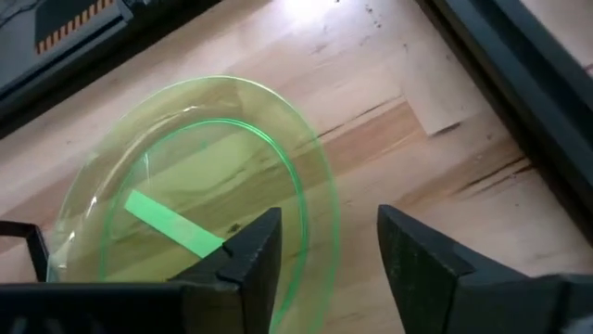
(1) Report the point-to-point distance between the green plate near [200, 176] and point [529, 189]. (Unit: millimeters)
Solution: 147
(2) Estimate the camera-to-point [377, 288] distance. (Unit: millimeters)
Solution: 117
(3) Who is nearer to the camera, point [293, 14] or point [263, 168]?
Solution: point [263, 168]
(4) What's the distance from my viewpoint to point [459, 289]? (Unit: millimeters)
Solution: 59
